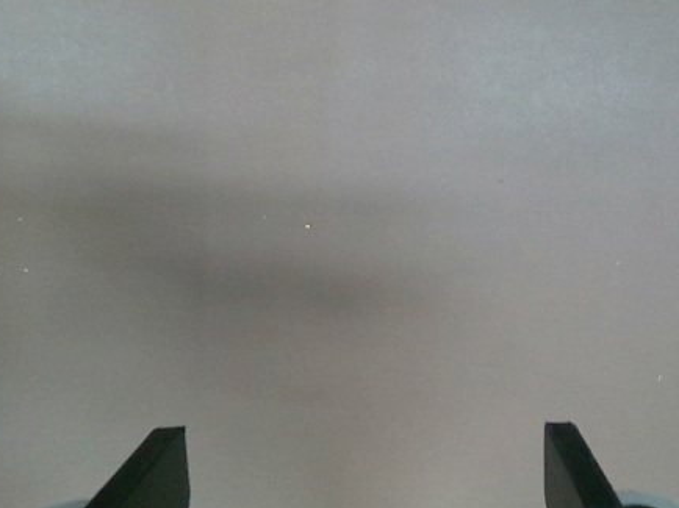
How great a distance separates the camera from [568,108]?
0.554m

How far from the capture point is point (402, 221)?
607mm

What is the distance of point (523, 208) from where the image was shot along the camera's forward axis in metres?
0.582

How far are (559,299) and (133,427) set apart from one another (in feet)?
1.588

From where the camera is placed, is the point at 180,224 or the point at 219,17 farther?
the point at 180,224

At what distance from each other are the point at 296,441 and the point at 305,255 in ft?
0.681

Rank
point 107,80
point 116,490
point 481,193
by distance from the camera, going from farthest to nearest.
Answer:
point 107,80 → point 481,193 → point 116,490

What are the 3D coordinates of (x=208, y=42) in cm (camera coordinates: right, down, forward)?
(-12.9, -21.0, 60.5)

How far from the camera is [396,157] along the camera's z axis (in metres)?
0.594

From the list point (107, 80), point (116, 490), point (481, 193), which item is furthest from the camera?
point (107, 80)

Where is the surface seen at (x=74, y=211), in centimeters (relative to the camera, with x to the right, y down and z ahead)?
(-27.7, -4.6, 66.9)

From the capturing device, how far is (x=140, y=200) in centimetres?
65.3

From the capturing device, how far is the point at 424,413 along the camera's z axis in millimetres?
646

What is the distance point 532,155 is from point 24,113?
1.714 ft

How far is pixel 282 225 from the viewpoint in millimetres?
630

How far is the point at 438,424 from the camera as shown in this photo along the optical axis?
2.117 feet

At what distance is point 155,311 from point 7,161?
22.1 centimetres

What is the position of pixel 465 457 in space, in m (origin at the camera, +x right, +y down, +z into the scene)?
(0.135, 0.217, 0.648)

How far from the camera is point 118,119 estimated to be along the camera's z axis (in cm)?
63.9

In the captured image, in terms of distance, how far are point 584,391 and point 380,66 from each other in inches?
15.33

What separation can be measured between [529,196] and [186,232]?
1.158ft

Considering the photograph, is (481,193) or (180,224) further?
(180,224)

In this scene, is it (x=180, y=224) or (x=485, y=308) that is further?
(x=180, y=224)
